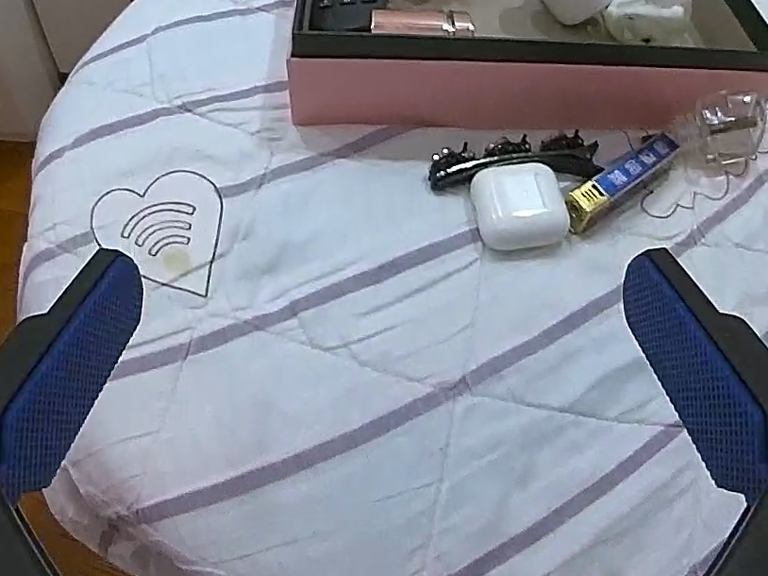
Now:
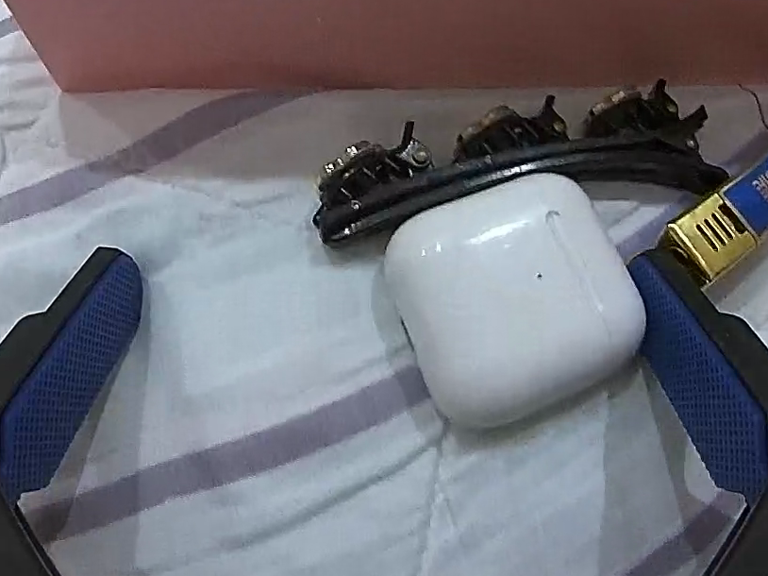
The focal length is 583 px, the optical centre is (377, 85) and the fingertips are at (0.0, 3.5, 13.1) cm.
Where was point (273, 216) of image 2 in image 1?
[408, 174]
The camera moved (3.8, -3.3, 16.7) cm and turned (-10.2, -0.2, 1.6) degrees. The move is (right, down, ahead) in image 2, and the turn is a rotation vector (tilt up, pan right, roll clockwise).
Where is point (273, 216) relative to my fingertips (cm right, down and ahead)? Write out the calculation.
Match in image 1: (408, 174)
Lens distortion: small
Corrected for the turn = (408, 174) rotated by (10.2, 0.2, -1.6) degrees = (411, 69)
Parallax in y = 69 - 216 = -147 px
Pixels from centre = 69 - 85 = -16 px
Depth = (focal length × move down - pixels from centre × move ahead) / parallax = (583 × (-3.3) - (-16) × 16.7) / (-147) = (-1923.9 - (-267.2)) / (-147) = -1656.7 / (-147) = 11.3 cm
Right of the camera = (x - centre x) × depth / focal length = (273 - 377) × 11.3 / 583 = -2.0 cm
Down from the camera = (y - centre y) × depth / focal length = (216 - 85) × 11.3 / 583 = 2.5 cm
From the fingertips = (right, down, depth) - fingertips = (-2.0, 2.5, 11.3) - (0.0, 3.5, 13.1) = (-2.0, -1.0, -1.8) cm
If I closed now, would that point be between the fingertips? maybe
